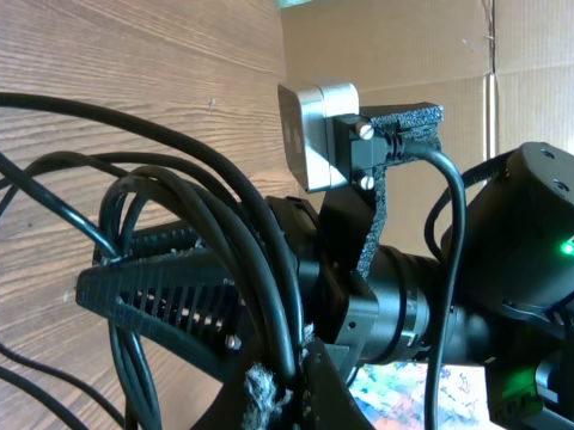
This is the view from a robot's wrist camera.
The spot at <322, 258> lies at roughly 16.6 cm from the camera.
A string stretched from the spot at <59, 251> to the spot at <404, 45> would measure 75.5 cm.
The range from the camera to the spot at <557, 208> is 14.5 cm.
Looking at the spot at <59, 251> and the spot at <572, 278>, what sits nearer the lens is the spot at <572, 278>.
The spot at <102, 42> is at a depth of 42.4 cm.
Between the spot at <397, 153> and the spot at <404, 45>, the one lying at greater depth is the spot at <404, 45>.
The spot at <322, 258> and the spot at <572, 278> sit about 10.6 cm from each other.
The Euclidean distance from the spot at <102, 42> to the spot at <397, 153> measures 40.5 cm.
